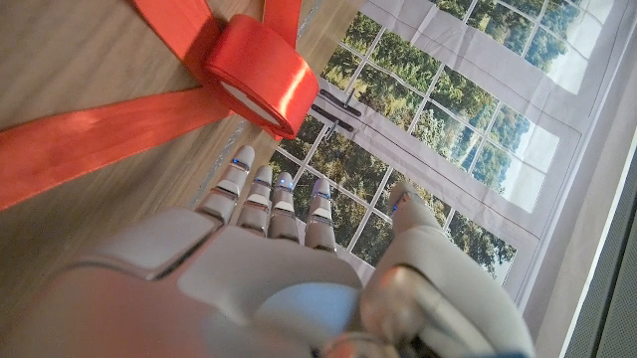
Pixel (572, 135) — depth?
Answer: 0.65 m.
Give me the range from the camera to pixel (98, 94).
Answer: 0.12 m.
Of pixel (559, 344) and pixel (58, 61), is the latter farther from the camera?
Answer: No.
